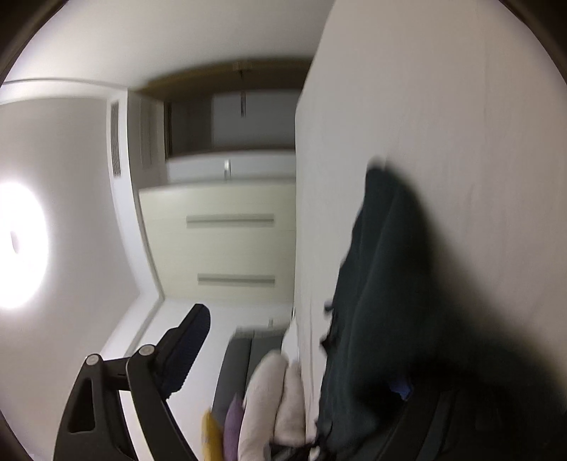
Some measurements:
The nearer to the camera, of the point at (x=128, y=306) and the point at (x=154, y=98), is the point at (x=154, y=98).
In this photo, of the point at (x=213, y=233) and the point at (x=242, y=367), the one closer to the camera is the point at (x=242, y=367).
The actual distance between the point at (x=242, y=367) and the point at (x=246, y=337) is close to 0.4m.
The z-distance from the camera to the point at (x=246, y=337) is 2.2m.
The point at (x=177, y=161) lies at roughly 2.7m from the camera.
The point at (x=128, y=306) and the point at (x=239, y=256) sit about 1.9m from each other.
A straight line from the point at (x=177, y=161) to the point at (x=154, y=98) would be 1.1m long.
